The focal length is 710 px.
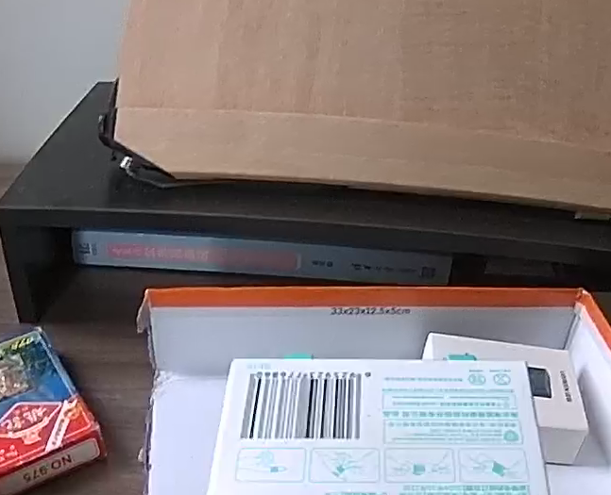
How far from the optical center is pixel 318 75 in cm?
37.7

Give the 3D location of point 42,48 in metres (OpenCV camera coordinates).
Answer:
(-0.210, -0.164, 0.523)

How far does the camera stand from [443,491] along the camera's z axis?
0.410 ft

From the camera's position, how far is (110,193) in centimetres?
35.8

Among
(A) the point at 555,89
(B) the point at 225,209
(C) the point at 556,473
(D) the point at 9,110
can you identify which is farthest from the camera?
(D) the point at 9,110

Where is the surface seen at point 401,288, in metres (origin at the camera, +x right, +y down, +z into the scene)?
(0.048, 0.020, 0.348)

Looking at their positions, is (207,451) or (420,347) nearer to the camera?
(207,451)

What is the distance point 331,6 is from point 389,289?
0.16 meters

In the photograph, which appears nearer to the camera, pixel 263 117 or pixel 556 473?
pixel 556 473

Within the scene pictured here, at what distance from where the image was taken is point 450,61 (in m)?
0.38

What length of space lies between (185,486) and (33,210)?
16.1 cm

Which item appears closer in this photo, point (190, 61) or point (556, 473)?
point (556, 473)

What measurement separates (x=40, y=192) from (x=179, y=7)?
0.416 ft

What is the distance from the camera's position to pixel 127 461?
0.30 m

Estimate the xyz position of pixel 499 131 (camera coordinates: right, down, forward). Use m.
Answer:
(0.104, -0.066, 0.376)

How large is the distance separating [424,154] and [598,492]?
19.0cm

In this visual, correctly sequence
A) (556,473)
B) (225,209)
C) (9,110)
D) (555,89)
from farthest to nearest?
(9,110) → (555,89) → (225,209) → (556,473)

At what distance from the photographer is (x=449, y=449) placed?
133 mm

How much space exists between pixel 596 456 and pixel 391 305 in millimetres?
127

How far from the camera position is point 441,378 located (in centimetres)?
14.7

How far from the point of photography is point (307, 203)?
14.04 inches

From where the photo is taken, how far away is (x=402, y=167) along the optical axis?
359 mm

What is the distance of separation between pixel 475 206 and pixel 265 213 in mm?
110
